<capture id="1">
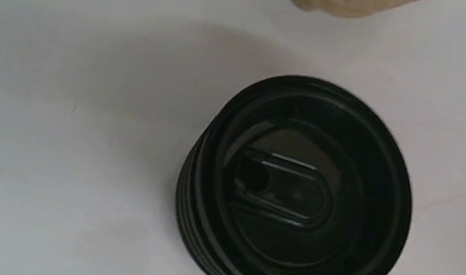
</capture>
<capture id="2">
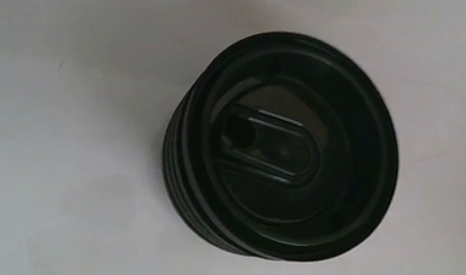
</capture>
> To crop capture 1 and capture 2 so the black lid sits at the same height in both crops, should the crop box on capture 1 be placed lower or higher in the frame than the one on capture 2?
Lower.
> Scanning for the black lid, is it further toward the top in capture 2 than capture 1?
Yes.
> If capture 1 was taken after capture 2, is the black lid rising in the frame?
No.
